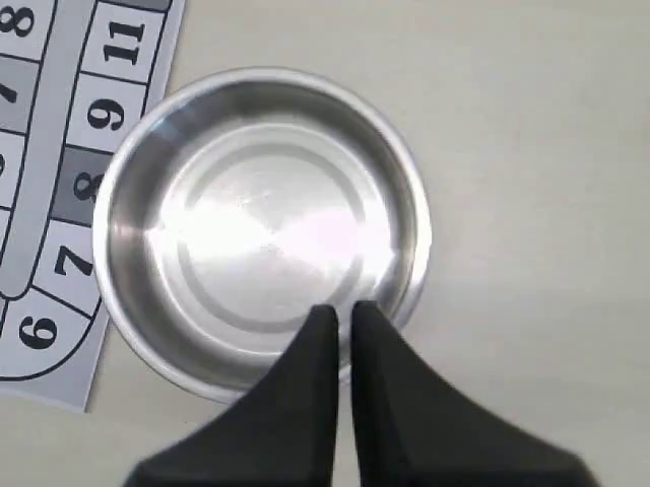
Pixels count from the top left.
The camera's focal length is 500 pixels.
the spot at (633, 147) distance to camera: 30.6 centimetres
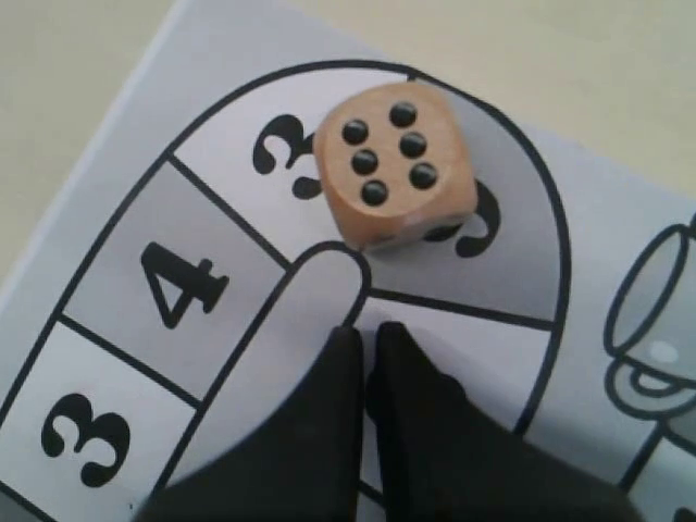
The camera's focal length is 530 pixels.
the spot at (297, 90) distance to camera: 14.2 centimetres
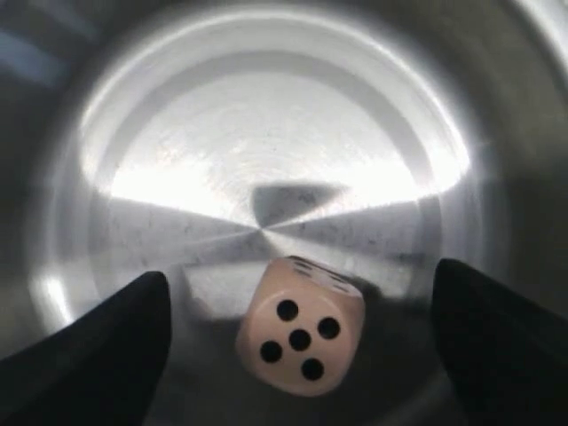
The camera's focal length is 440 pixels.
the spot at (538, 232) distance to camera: 11.8 centimetres
